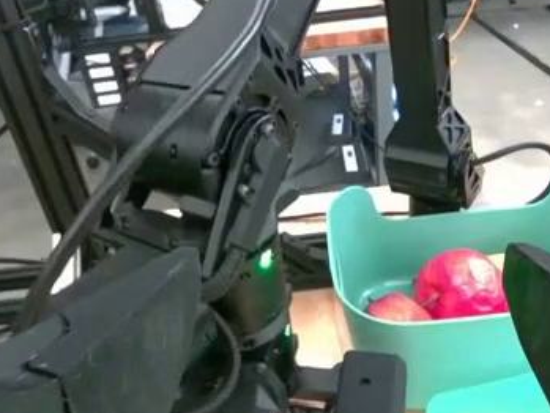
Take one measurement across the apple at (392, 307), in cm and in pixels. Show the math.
Physical size ≈ 4.6 cm
Opposite edges: (367, 307), (423, 307)
Size in pixels = 423 - 367 = 56 px
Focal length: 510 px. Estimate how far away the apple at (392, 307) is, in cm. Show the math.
Depth = focal length × physical size / size in pixels = 510 × 4.6 / 56 = 41.9 cm
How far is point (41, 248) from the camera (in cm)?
208.2
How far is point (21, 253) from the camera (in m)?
2.073
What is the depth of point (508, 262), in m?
0.108
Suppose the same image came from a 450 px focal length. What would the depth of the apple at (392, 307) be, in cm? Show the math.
Depth = focal length × physical size / size in pixels = 450 × 4.6 / 56 = 37.0 cm
